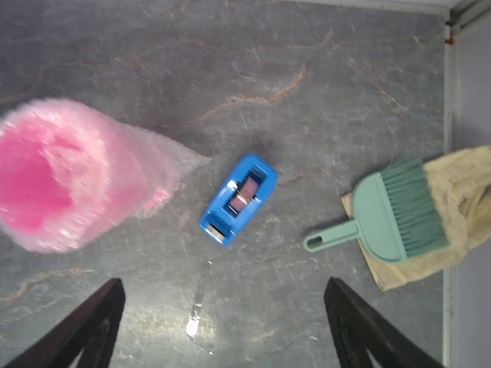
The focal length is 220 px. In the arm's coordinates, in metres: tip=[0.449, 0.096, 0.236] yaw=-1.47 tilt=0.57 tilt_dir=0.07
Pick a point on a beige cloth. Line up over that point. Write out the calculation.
Beige cloth: at (463, 196)
Where the gripper would land: (220, 229)
Offset right in the picture ≈ 0.356 m
Offset up in the picture ≈ 0.040 m
Picture right, in the arm's axes = (cos(yaw), sin(yaw)) = (cos(-1.47), sin(-1.47)) = (0.101, -0.995)
Picture up, in the arm's axes = (-sin(yaw), cos(yaw)) = (0.995, 0.101)
Move = offset right · picture right + offset up · picture up = 0.356 · (0.101, -0.995) + 0.040 · (0.995, 0.101) = (0.076, -0.350) m
Goal = tip + move = (0.449, 0.096) + (0.076, -0.350) = (0.525, -0.254) m
Length of the move = √(0.076² + (-0.350)²) = 0.358 m
Lined up before moving (within 0.02 m)? 0.358 ≥ 0.02, so no
